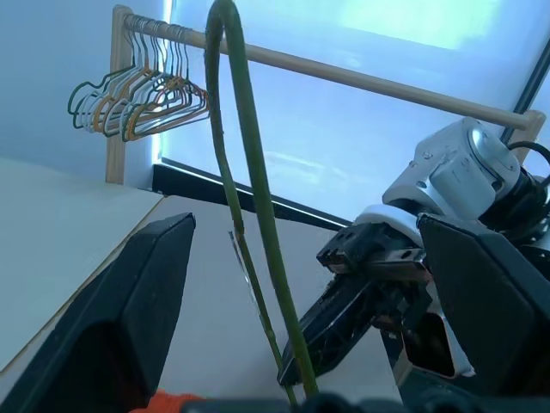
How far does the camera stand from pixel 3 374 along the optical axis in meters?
0.32

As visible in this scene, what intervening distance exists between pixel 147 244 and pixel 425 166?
212 mm

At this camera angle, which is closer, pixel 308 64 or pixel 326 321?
pixel 326 321

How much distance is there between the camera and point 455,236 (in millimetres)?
86

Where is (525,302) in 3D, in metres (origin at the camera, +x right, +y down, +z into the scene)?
(0.047, 0.018, 0.062)

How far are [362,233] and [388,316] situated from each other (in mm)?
49

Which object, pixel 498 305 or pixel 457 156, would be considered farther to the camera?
pixel 457 156

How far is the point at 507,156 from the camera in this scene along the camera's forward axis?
9.45 inches

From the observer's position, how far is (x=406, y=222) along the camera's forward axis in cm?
19.7

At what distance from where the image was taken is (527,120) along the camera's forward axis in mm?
599

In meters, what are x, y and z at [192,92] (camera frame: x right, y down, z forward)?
(-0.192, -0.266, 0.790)

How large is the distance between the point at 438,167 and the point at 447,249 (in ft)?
0.50

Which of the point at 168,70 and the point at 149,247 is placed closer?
the point at 149,247

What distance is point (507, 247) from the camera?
0.246ft

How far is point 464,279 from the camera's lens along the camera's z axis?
8.2 centimetres

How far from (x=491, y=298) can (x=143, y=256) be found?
7.4cm

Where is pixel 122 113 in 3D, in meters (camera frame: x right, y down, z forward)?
(-0.276, -0.169, 0.609)

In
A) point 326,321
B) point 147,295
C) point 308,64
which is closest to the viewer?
point 147,295

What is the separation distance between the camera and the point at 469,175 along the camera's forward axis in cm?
22.3

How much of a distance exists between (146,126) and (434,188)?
0.58 meters

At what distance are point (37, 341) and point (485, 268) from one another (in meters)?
0.44

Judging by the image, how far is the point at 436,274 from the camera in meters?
0.10

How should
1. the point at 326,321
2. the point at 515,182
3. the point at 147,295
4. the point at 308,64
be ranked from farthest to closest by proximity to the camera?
the point at 308,64, the point at 515,182, the point at 326,321, the point at 147,295
